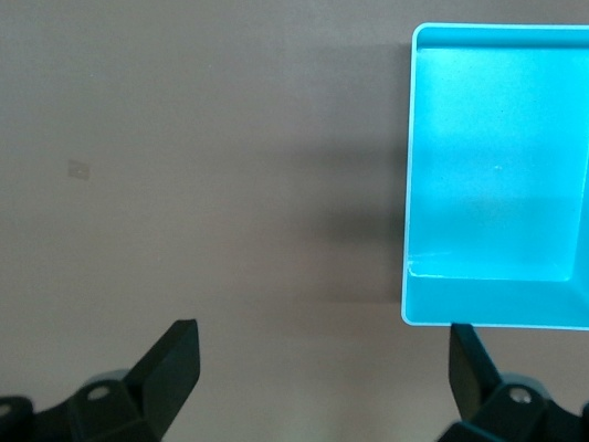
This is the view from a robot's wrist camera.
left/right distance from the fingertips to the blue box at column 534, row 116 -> 22.9 cm right
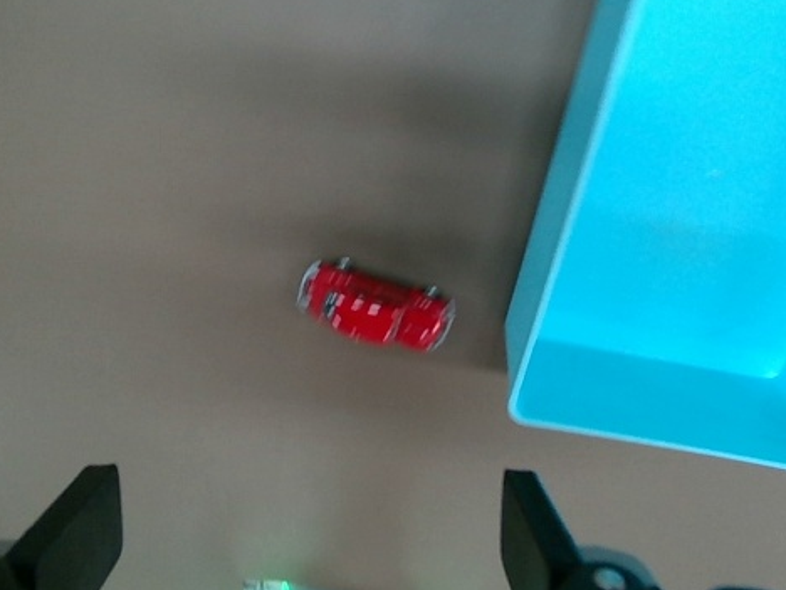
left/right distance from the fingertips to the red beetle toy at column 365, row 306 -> 1.7 cm right
